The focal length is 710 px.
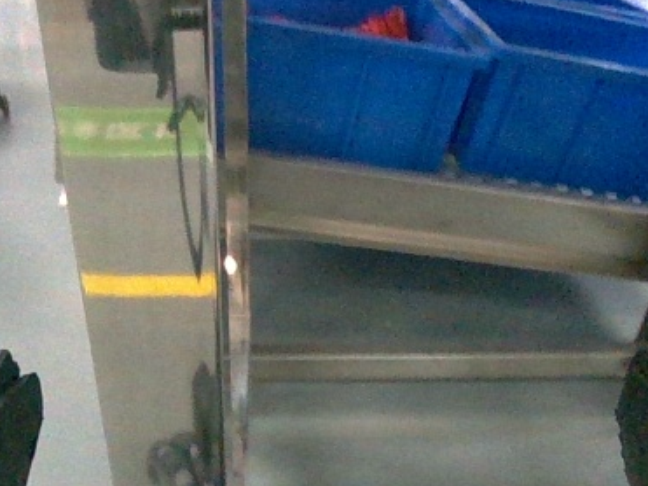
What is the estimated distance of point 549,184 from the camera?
95.9 centimetres

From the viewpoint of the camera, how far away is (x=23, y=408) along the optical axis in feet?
0.301

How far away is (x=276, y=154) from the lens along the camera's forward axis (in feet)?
2.804

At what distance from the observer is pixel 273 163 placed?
844 mm

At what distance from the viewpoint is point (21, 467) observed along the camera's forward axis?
9.3 cm

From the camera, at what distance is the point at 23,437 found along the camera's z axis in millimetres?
92

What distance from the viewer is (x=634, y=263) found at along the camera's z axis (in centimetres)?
97.9

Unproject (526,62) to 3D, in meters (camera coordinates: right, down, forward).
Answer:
(0.236, -0.214, 0.843)

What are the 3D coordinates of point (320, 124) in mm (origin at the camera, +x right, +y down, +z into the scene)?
(-6, -147, 871)

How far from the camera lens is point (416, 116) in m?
0.876

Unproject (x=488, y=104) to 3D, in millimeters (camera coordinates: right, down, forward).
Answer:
(199, -172, 879)

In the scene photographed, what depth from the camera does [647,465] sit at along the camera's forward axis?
3.83 inches
